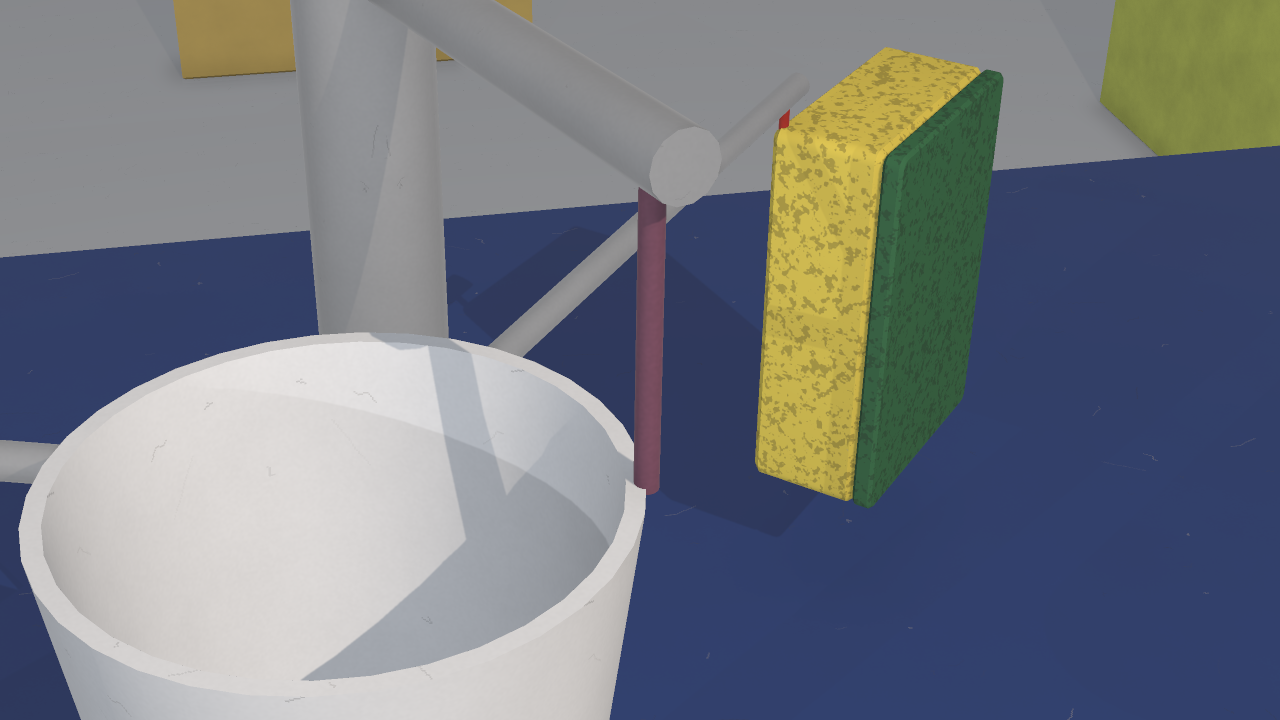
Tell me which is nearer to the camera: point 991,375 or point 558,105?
point 558,105

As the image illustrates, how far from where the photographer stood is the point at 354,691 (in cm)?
23.0

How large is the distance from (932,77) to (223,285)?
32.1cm

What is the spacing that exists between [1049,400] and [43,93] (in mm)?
2228

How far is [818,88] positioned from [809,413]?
7.189 ft

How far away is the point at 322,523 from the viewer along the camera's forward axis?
1.032 ft

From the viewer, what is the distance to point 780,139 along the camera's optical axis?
0.50 metres

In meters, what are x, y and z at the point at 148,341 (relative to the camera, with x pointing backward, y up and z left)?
(-0.691, 0.007, 0.184)

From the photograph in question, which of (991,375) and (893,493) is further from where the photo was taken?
(991,375)

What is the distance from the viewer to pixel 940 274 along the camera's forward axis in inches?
21.19

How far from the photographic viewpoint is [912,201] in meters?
0.50

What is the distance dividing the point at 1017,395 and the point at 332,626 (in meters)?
0.40

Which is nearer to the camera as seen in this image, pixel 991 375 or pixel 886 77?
pixel 886 77

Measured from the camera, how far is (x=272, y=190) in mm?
2369

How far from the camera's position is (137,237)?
7.395 ft

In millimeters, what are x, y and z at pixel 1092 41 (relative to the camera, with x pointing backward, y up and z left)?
(-2853, 491, -698)

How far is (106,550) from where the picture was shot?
0.930ft
